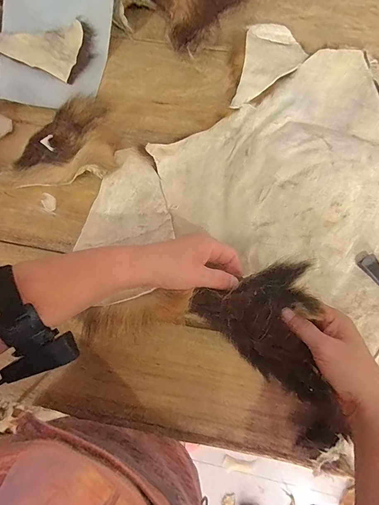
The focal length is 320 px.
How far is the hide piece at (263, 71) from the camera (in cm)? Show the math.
Edge pixels: (229, 108), (307, 54)
True span: about 16.5 cm
Apparent span = sqrt((307 - 229)^2 + (108 - 54)^2) = 95 px
Distance = focal length * true span / apparent span = 320 * 16.5 / 95 = 55.6 cm
